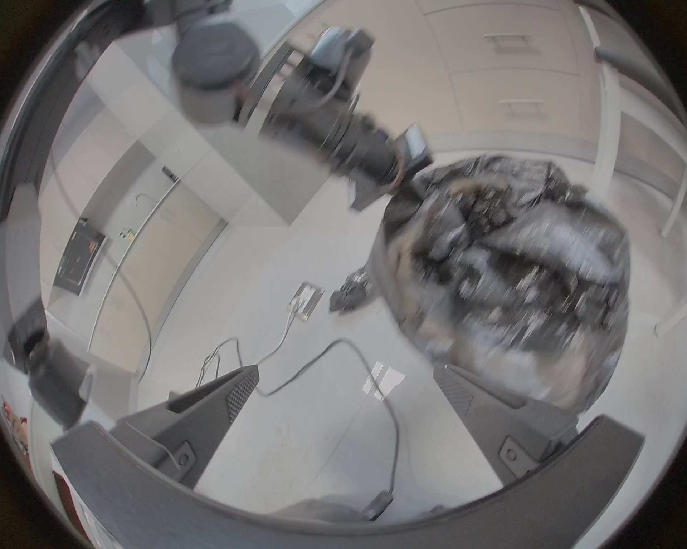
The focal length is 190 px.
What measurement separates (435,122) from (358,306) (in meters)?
0.752

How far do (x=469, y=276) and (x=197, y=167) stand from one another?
1.388 metres

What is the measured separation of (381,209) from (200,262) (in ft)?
6.992

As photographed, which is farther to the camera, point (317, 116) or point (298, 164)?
point (298, 164)

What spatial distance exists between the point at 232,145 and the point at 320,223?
55.7cm

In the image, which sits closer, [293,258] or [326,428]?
[326,428]

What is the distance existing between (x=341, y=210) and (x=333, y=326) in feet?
1.757

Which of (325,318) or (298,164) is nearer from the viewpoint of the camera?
(325,318)

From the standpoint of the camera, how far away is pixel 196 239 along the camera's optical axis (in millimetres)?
1771

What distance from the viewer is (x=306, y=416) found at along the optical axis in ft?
1.291

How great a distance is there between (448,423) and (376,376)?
0.585 feet

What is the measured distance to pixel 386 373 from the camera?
0.369m

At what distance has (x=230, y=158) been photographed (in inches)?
26.15

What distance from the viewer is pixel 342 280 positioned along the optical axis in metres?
0.584

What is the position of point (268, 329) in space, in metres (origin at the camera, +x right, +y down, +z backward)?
(-0.276, 0.198, -0.639)

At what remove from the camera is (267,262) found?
0.908 meters

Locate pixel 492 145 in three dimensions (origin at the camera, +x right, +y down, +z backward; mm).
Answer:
(607, -529, -528)

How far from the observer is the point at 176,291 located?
5.494 ft

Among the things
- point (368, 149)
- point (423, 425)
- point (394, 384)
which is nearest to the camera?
point (368, 149)

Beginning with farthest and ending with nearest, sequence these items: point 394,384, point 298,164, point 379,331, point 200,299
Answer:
point 200,299 → point 298,164 → point 379,331 → point 394,384

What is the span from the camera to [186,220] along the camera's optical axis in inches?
64.24

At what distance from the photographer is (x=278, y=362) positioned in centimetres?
53.4

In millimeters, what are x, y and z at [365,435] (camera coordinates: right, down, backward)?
(45, 337, -312)
